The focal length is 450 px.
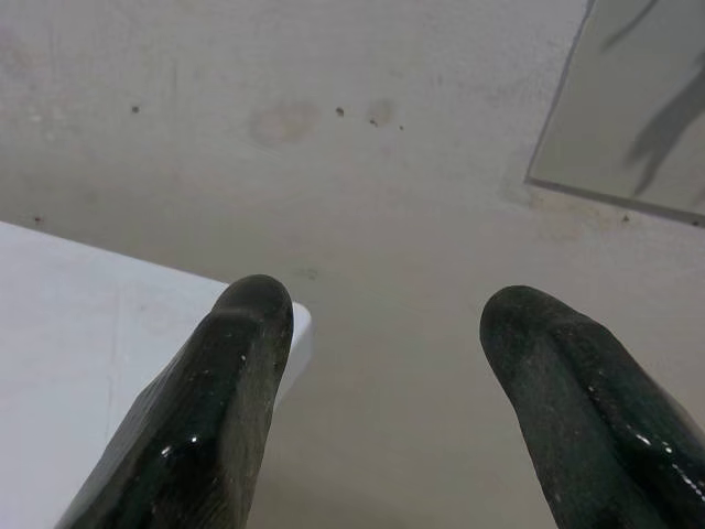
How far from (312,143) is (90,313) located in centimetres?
25.6

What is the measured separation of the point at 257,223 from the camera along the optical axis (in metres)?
0.525

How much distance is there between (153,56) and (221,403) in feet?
1.688

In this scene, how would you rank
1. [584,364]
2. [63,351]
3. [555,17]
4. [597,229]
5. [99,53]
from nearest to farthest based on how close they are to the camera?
[584,364], [63,351], [555,17], [597,229], [99,53]

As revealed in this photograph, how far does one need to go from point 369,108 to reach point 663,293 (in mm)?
333

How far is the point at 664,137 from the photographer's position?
0.370m

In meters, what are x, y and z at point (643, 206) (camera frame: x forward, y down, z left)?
(0.399, -0.049, -0.255)

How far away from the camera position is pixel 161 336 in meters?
0.333

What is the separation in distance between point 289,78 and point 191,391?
0.432m

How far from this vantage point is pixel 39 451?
24.2 cm

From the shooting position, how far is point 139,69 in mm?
485

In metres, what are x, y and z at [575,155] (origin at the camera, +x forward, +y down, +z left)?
(0.397, -0.094, -0.193)

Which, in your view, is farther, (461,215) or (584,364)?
(461,215)

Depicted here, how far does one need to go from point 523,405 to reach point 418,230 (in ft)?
1.287

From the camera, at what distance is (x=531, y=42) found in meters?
0.372

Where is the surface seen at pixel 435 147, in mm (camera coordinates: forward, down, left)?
(431, -110, -75)

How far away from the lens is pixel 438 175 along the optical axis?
44.2 centimetres

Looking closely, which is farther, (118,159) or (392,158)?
(118,159)

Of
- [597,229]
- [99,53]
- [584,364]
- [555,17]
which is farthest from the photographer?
[99,53]

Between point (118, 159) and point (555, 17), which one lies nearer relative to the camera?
point (555, 17)

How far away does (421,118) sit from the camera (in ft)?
1.388

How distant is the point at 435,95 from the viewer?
0.411 metres

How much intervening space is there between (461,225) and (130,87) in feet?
1.283
